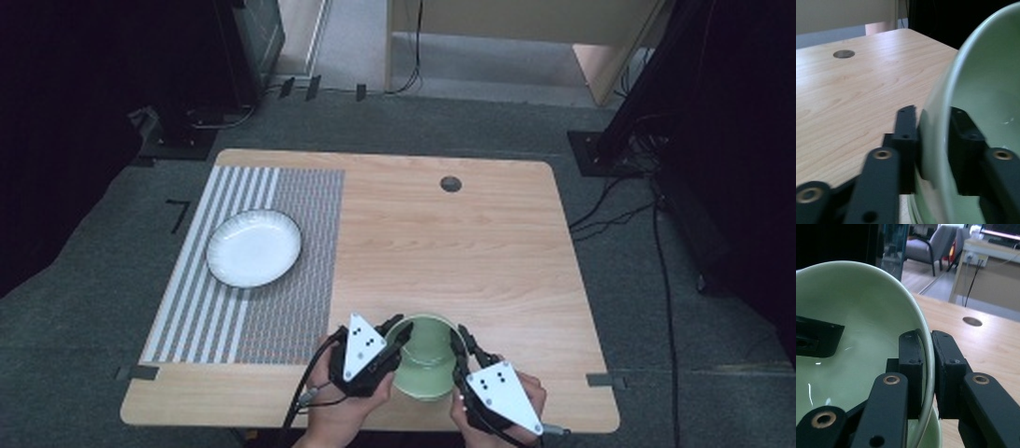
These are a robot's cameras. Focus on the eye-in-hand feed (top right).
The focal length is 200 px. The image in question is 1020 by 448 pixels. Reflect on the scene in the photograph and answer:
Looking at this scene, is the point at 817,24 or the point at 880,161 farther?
the point at 817,24

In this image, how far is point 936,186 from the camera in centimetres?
7.2

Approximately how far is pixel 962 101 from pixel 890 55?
374 millimetres

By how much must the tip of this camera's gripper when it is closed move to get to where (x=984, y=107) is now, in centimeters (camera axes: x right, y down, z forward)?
(4.2, -0.9, 3.1)

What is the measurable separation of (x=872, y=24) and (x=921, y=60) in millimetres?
1983

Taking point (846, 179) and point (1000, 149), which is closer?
point (1000, 149)

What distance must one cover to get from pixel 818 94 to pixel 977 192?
0.323 meters

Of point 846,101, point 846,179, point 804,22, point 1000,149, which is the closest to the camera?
point 1000,149

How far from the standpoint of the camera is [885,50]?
0.501 metres

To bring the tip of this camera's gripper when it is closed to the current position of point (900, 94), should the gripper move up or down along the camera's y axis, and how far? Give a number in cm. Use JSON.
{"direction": "up", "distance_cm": 3.6}

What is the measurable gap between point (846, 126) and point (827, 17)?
1514 millimetres

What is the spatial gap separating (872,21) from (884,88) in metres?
1.615

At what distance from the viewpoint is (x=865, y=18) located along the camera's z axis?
1713 millimetres

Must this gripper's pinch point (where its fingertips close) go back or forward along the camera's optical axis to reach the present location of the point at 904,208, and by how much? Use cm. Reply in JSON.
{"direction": "forward", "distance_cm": 8.5}

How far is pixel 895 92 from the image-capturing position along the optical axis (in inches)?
14.09

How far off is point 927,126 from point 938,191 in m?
0.025

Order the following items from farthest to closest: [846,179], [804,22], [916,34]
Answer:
[804,22] → [916,34] → [846,179]

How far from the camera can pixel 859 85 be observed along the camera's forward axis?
14.53 inches

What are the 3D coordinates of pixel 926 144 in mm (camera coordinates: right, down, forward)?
(7, 13, 81)

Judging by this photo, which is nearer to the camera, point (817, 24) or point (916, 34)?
point (916, 34)

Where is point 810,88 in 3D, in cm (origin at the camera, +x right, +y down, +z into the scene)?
(-17.0, -4.2, 35.5)

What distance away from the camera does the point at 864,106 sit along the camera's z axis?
0.321 metres

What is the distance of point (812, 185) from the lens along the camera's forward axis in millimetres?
61

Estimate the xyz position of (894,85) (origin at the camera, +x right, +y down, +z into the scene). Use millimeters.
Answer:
(-25, -49, 374)

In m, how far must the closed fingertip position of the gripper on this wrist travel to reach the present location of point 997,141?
0.070

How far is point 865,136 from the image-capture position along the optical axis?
0.271 metres

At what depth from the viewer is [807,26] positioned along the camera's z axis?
4.786 feet
